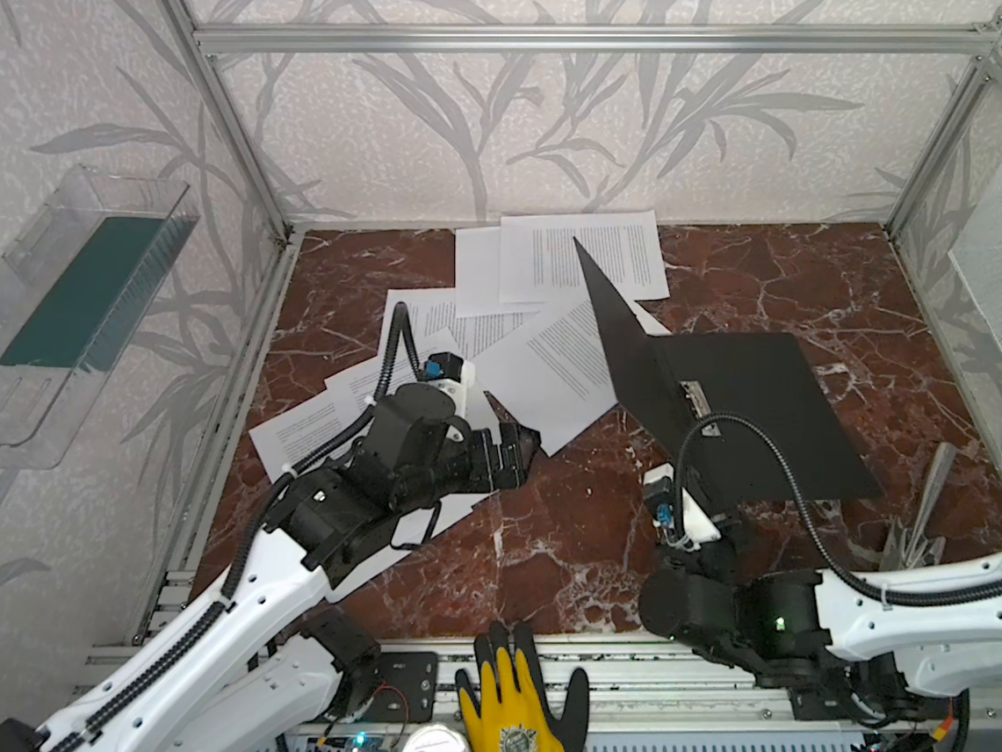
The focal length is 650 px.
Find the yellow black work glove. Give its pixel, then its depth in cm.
(506, 680), 73.9 cm
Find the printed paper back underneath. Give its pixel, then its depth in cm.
(478, 253), 118.9 cm
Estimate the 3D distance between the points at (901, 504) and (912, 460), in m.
0.075
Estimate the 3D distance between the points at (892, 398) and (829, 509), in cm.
22.9
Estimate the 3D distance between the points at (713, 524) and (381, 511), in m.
0.338
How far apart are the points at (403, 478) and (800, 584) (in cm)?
36.8
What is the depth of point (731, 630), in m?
0.575
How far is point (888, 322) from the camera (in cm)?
111.1
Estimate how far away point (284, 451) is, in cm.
94.6
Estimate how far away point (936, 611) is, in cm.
49.5
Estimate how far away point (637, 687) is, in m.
0.769
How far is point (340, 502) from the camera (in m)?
0.530
